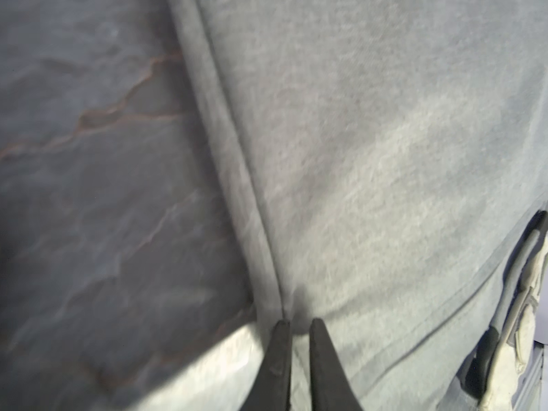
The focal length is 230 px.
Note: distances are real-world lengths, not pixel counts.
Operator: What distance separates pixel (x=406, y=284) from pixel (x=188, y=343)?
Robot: 0.106 m
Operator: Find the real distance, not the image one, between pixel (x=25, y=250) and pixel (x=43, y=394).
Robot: 0.041 m
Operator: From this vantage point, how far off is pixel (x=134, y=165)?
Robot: 0.077 m
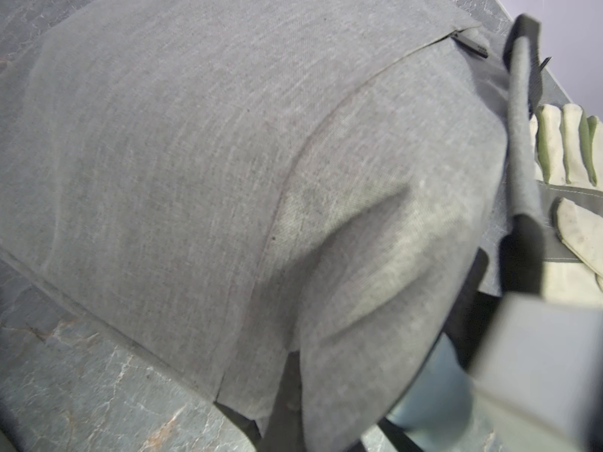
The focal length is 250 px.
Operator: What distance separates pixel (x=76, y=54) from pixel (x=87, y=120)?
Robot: 0.047 m
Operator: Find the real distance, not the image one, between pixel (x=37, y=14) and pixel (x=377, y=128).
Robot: 0.315 m
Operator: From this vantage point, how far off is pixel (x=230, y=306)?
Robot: 0.103 m
